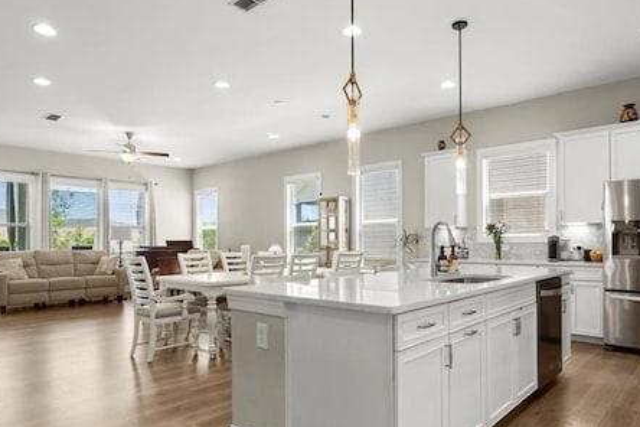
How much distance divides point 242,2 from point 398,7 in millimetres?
1159

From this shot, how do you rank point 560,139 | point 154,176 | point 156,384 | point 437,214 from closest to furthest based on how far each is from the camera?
point 156,384 < point 560,139 < point 437,214 < point 154,176

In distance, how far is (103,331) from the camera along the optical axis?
227 inches

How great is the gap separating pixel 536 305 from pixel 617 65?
306 cm

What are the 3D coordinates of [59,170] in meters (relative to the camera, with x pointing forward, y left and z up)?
(9.32, 5.17, 0.83)

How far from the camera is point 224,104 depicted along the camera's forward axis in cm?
615

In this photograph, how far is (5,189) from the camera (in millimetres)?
8805

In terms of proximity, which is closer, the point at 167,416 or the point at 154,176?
the point at 167,416

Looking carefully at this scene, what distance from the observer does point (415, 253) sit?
6.88 metres

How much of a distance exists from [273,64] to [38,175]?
6645 mm

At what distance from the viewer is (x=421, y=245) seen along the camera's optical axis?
683cm

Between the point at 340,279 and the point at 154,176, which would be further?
the point at 154,176

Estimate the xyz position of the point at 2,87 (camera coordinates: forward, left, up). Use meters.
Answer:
(5.41, 3.62, 1.42)

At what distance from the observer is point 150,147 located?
890cm

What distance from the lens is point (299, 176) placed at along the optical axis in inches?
348

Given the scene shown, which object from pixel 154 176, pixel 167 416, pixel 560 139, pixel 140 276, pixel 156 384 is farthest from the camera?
pixel 154 176

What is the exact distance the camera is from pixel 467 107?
20.4 ft

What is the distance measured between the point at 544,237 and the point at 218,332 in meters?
4.02

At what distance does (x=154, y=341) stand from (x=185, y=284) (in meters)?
0.58

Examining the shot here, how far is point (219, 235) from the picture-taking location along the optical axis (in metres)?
10.6

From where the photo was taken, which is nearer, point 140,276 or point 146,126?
point 140,276

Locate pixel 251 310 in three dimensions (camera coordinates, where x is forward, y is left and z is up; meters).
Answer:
(2.39, 0.36, -0.51)

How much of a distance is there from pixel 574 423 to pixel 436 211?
389cm
